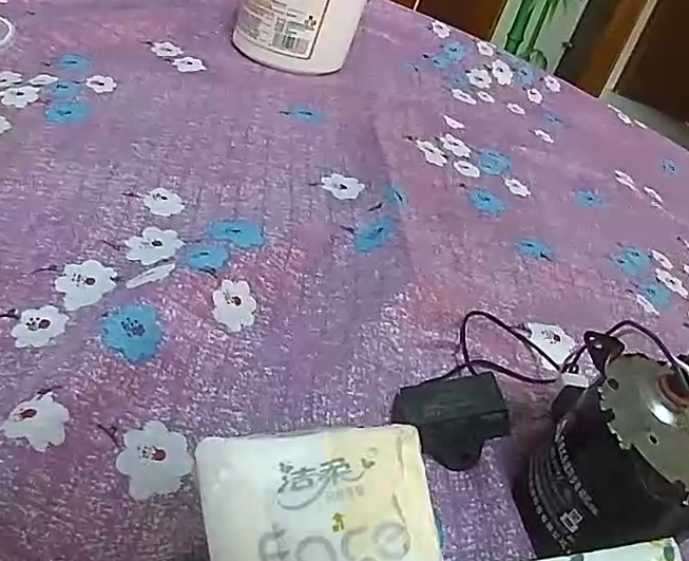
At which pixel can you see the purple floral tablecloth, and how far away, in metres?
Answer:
(x=130, y=144), 0.312 m
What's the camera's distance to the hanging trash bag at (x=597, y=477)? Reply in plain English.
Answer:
I can't spot any hanging trash bag.
